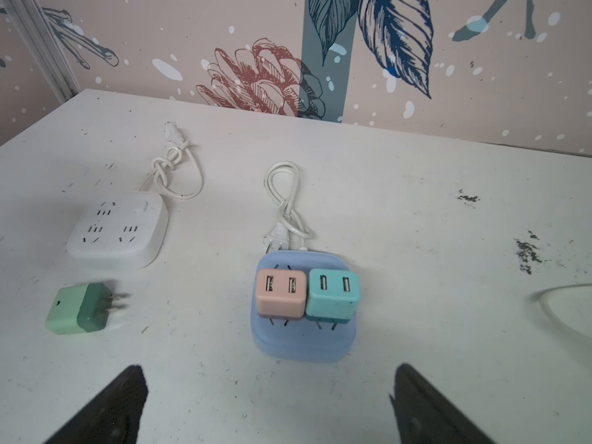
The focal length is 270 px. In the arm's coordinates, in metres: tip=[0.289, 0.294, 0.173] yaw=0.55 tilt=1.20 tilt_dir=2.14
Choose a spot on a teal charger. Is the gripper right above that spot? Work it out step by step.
Teal charger: at (333, 296)
Going straight down, the gripper lands at: (279, 436)
Gap right in the picture ≈ 0.047 m
Gap up in the picture ≈ 0.074 m
Picture right, in the arm's axes = (cos(yaw), sin(yaw)) = (cos(0.55), sin(0.55)) = (0.853, 0.523)
Picture up, in the arm's axes = (-sin(yaw), cos(yaw)) = (-0.523, 0.853)
Move = gap right × picture right + gap up × picture up = 0.047 × (0.853, 0.523) + 0.074 × (-0.523, 0.853) = (0.001, 0.088) m
New position = tip + move = (0.289, 0.294) + (0.001, 0.088) = (0.290, 0.382) m
Distance to move = √(0.001² + 0.088²) = 0.088 m
Lined up (within 0.02 m)? 0.088 ≥ 0.02, so no
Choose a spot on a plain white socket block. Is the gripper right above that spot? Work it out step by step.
Plain white socket block: at (118, 231)
Going straight down, the gripper lands at: (279, 436)
Gap right in the picture ≈ -0.180 m
Gap up in the picture ≈ 0.179 m
Picture right, in the arm's axes = (cos(yaw), sin(yaw)) = (cos(0.55), sin(0.55)) = (0.853, 0.523)
Picture up, in the arm's axes = (-sin(yaw), cos(yaw)) = (-0.523, 0.853)
Move = gap right × picture right + gap up × picture up = -0.180 × (0.853, 0.523) + 0.179 × (-0.523, 0.853) = (-0.247, 0.059) m
New position = tip + move = (0.289, 0.294) + (-0.247, 0.059) = (0.042, 0.353) m
Distance to move = √((-0.247)² + 0.059²) = 0.254 m
Lined up (within 0.02 m)? 0.254 ≥ 0.02, so no
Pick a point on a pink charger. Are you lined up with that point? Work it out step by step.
Pink charger: at (282, 294)
Going straight down, the gripper lands at: (279, 436)
Gap right in the picture ≈ 0.007 m
Gap up in the picture ≈ 0.077 m
Picture right, in the arm's axes = (cos(yaw), sin(yaw)) = (cos(0.55), sin(0.55)) = (0.853, 0.523)
Picture up, in the arm's axes = (-sin(yaw), cos(yaw)) = (-0.523, 0.853)
Move = gap right × picture right + gap up × picture up = 0.007 × (0.853, 0.523) + 0.077 × (-0.523, 0.853) = (-0.034, 0.069) m
New position = tip + move = (0.289, 0.294) + (-0.034, 0.069) = (0.255, 0.363) m
Distance to move = √((-0.034)² + 0.069²) = 0.077 m
Lined up (within 0.02 m)? 0.077 ≥ 0.02, so no
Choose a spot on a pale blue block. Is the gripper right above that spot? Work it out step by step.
Pale blue block: at (302, 340)
Going straight down, the gripper lands at: (279, 436)
Gap right in the picture ≈ 0.023 m
Gap up in the picture ≈ 0.060 m
Picture right, in the arm's axes = (cos(yaw), sin(yaw)) = (cos(0.55), sin(0.55)) = (0.853, 0.523)
Picture up, in the arm's axes = (-sin(yaw), cos(yaw)) = (-0.523, 0.853)
Move = gap right × picture right + gap up × picture up = 0.023 × (0.853, 0.523) + 0.060 × (-0.523, 0.853) = (-0.012, 0.063) m
New position = tip + move = (0.289, 0.294) + (-0.012, 0.063) = (0.277, 0.357) m
Distance to move = √((-0.012)² + 0.063²) = 0.064 m
Lined up (within 0.02 m)? 0.064 ≥ 0.02, so no
